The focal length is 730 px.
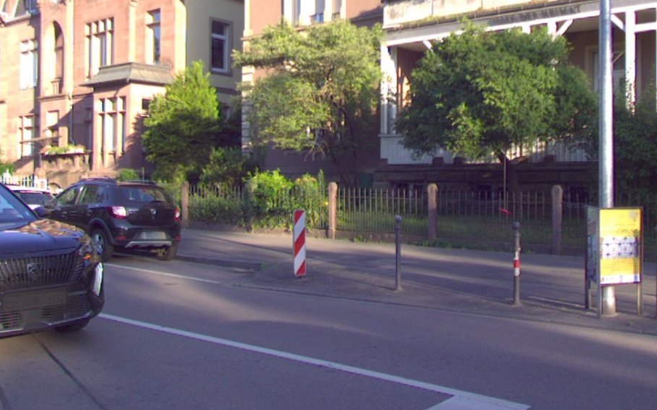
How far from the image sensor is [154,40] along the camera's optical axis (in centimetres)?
3324

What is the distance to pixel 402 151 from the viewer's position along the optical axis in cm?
2138

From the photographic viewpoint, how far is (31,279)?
6257 millimetres

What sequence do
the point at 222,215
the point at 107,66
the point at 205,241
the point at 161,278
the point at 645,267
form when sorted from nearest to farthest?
the point at 645,267, the point at 161,278, the point at 205,241, the point at 222,215, the point at 107,66

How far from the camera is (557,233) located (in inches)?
609

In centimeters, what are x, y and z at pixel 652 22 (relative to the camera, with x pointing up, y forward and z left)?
(458, 1842, -835)

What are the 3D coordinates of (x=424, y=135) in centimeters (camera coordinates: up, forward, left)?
(159, 1687, -225)

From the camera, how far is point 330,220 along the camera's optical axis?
17780mm

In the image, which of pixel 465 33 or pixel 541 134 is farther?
pixel 465 33

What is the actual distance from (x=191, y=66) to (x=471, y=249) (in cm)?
2036

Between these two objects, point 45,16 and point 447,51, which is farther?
point 45,16

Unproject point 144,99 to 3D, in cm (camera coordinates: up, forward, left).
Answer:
(437, 3059, 777)

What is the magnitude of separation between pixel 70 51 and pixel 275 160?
639 inches

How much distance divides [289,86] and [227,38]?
15397 mm

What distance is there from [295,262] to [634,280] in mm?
6900

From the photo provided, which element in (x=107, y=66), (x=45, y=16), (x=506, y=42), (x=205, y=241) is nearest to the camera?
(x=506, y=42)

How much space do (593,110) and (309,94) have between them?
272 inches

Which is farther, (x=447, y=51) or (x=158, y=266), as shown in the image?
(x=447, y=51)

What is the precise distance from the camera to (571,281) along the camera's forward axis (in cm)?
1100

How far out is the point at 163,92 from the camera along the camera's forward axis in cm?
3120

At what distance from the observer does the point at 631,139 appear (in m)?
13.7

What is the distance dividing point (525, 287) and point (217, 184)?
16572 millimetres

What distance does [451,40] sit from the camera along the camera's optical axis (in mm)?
16740
